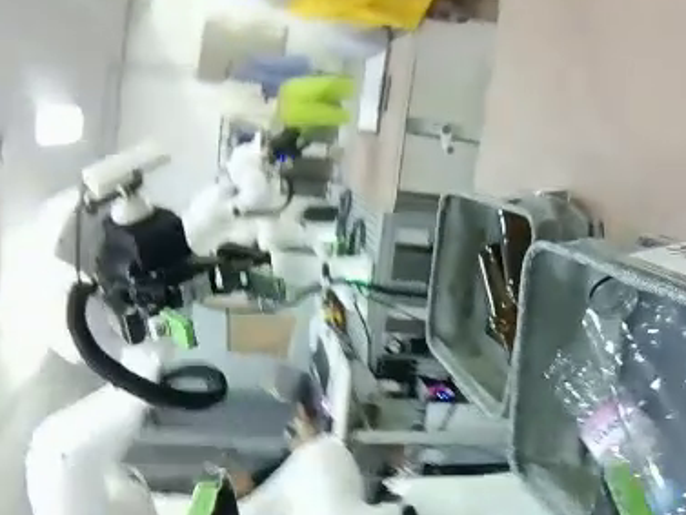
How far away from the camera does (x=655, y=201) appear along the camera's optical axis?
0.530 meters

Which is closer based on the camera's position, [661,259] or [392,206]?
[661,259]

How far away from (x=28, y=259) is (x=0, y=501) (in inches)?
59.85

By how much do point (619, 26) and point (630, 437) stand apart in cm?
40.5

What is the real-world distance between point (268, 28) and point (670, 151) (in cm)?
571.4

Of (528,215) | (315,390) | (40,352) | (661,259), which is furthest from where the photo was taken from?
(40,352)

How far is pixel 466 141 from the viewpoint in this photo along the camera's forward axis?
253.4cm

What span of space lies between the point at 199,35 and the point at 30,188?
2459 millimetres

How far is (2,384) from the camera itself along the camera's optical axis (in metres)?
3.554

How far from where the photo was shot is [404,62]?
238.8 cm

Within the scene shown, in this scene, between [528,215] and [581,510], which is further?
[528,215]

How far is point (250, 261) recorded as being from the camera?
1.887 ft

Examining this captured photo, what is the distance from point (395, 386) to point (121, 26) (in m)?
4.549

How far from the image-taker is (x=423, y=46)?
2.493 m

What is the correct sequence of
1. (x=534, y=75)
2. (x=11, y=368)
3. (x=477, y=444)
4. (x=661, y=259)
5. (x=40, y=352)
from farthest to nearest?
(x=40, y=352)
(x=11, y=368)
(x=477, y=444)
(x=534, y=75)
(x=661, y=259)

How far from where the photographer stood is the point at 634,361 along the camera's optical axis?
52.6cm

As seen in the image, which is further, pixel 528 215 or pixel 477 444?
pixel 477 444

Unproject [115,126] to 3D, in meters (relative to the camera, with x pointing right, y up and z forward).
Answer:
(-2.023, 1.180, 5.567)

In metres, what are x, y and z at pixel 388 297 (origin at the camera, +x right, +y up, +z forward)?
(0.159, -0.140, 2.309)

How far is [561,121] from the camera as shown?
2.377 ft

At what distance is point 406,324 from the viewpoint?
2.371 m

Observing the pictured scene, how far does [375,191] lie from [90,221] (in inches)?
78.87

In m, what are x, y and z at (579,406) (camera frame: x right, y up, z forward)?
(0.217, -0.136, 0.567)
